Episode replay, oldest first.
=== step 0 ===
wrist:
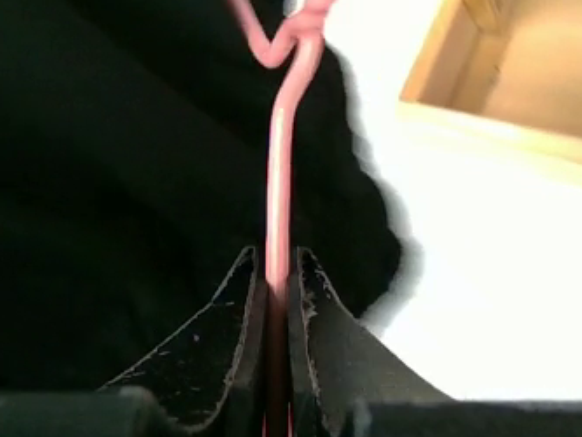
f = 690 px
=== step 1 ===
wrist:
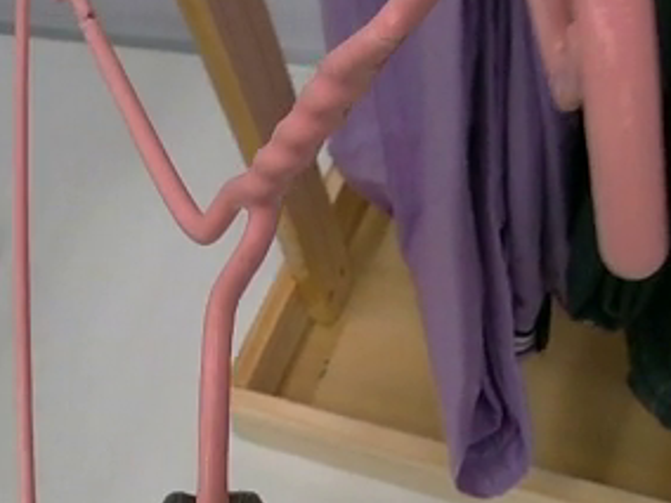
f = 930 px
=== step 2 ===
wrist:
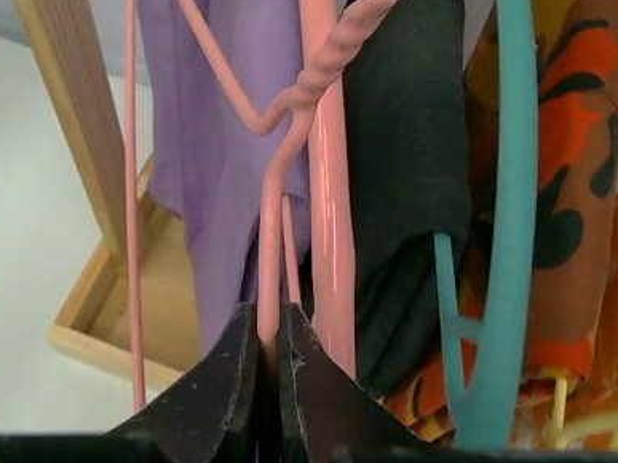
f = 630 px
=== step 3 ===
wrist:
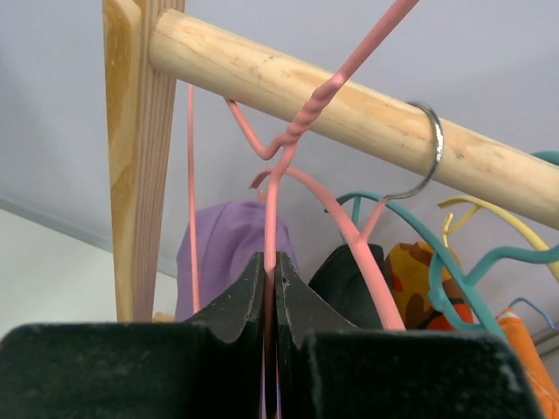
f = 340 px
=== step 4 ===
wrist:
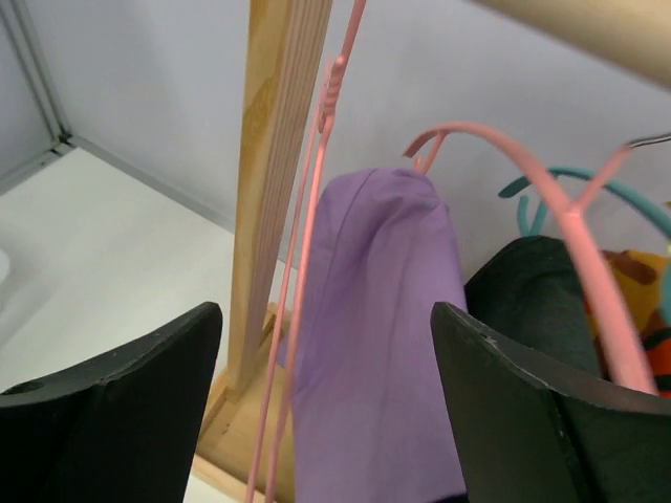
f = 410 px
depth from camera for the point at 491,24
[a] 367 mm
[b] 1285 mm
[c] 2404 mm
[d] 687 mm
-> a
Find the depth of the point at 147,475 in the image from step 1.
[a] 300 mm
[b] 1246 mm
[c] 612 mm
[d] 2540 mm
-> c
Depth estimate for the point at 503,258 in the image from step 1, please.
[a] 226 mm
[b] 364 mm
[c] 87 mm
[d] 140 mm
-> b
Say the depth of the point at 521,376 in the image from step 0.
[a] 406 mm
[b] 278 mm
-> a
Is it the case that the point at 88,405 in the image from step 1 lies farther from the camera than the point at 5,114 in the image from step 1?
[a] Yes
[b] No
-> b
